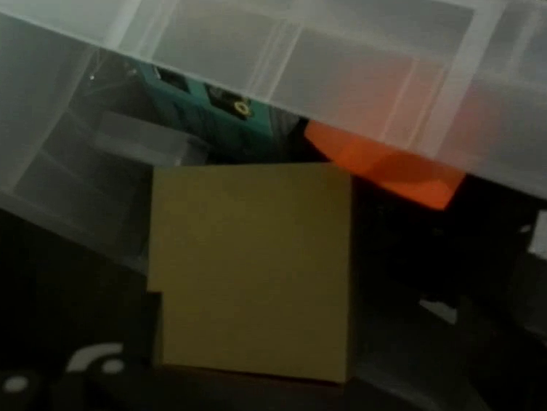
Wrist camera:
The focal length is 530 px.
The tan box less wide than 0.052 metres?
no
Compute the depth of the tan box in camera coordinates.
0.246 metres
